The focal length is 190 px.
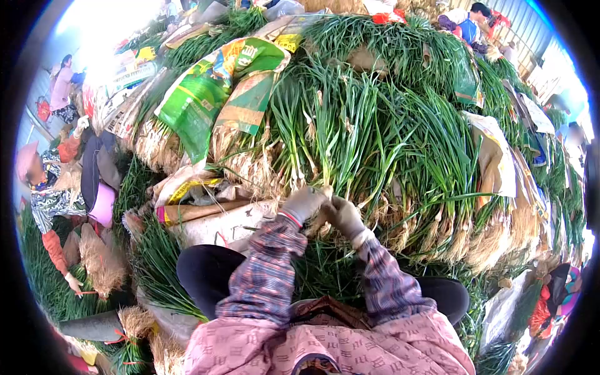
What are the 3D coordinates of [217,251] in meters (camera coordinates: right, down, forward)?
(-0.205, 0.145, 0.390)

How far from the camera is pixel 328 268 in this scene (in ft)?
2.255

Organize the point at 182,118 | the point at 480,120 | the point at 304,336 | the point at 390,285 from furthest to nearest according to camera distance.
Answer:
the point at 182,118, the point at 480,120, the point at 390,285, the point at 304,336

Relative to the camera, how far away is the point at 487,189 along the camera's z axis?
1.429 feet

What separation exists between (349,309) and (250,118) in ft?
2.125

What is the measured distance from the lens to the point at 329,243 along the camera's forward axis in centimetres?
63.2

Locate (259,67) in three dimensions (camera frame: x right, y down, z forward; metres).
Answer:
(-0.216, -0.553, 0.733)

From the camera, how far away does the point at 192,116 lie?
0.690 m

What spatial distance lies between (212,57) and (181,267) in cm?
83.3

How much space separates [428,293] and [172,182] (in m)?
0.963

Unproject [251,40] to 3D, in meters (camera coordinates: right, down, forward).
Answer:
(-0.247, -0.660, 0.644)

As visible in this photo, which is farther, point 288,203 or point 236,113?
point 236,113

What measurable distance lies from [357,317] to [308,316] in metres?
0.112

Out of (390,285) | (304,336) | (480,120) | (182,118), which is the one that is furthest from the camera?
(182,118)

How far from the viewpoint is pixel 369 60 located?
0.803m

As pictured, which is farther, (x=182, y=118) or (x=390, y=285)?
(x=182, y=118)

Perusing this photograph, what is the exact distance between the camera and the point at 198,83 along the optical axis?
2.231 ft

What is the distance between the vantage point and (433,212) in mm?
513

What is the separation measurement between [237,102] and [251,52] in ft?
1.118

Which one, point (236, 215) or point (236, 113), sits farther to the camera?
point (236, 215)

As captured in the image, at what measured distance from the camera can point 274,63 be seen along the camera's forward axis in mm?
736

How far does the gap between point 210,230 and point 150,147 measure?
0.541 metres

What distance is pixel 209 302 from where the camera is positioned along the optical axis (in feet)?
1.071
